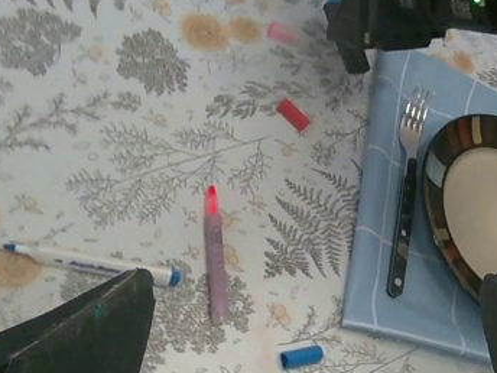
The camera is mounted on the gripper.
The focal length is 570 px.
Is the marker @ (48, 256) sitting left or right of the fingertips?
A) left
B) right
A) left
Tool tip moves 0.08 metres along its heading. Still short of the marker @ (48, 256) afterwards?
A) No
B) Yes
B) Yes
